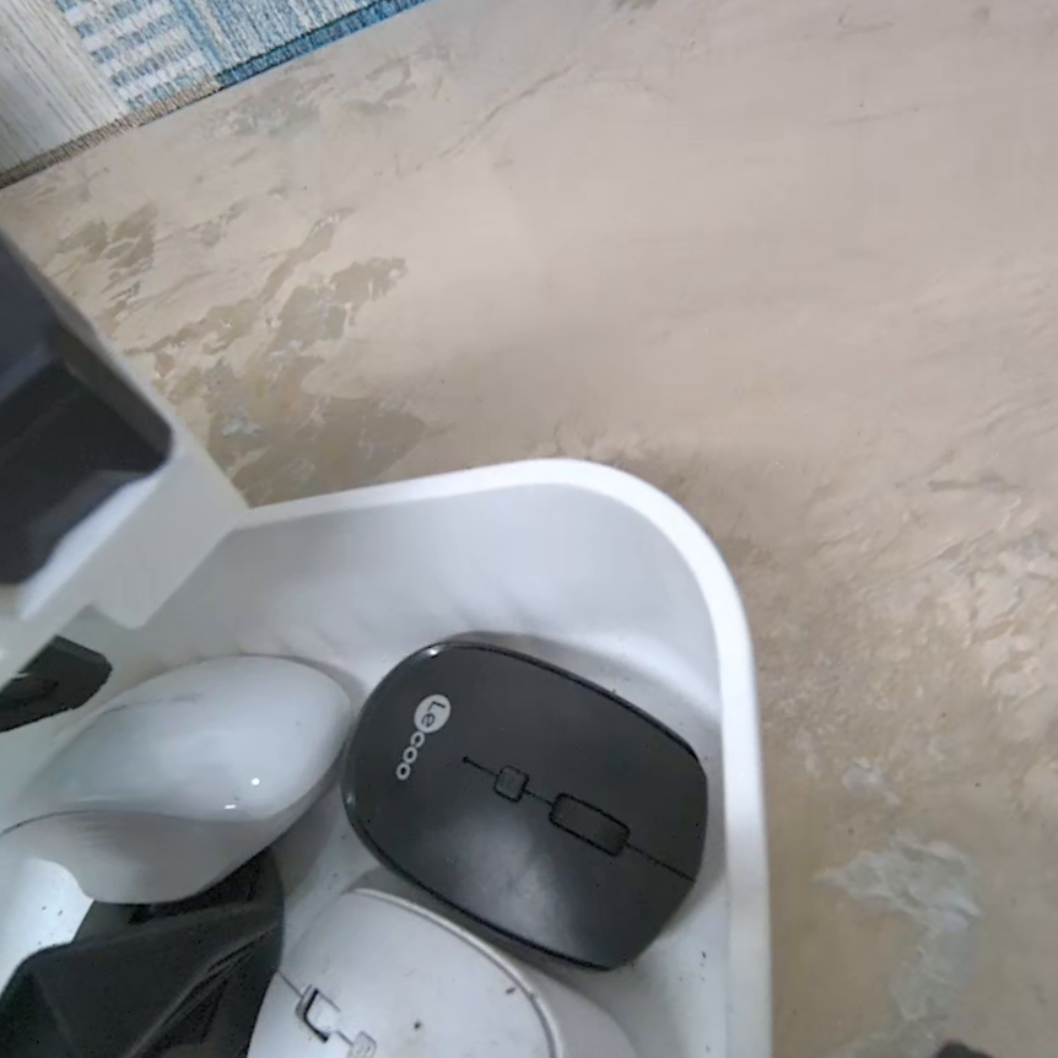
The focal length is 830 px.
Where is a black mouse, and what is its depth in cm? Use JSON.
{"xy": [527, 792], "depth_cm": 18.9}
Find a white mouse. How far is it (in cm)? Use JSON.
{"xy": [199, 761], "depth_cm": 22.5}
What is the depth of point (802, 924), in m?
0.183
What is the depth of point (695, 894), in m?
0.194
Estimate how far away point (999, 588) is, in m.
0.199
